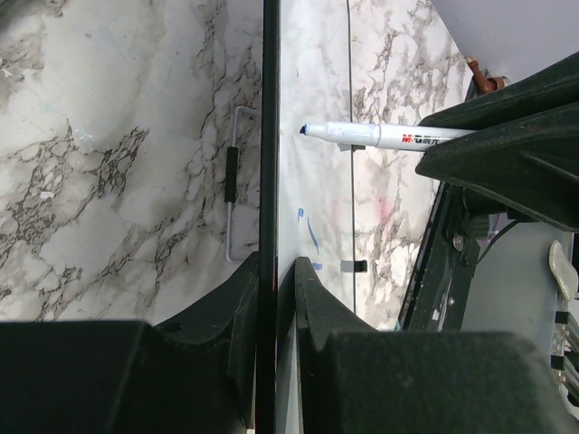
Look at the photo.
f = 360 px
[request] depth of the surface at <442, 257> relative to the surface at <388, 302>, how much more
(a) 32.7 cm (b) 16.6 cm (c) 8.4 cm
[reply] c
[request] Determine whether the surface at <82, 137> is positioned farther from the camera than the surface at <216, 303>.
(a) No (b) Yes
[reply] b
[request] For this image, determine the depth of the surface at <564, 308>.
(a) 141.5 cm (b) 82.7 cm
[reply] b
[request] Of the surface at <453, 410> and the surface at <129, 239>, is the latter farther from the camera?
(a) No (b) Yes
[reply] b
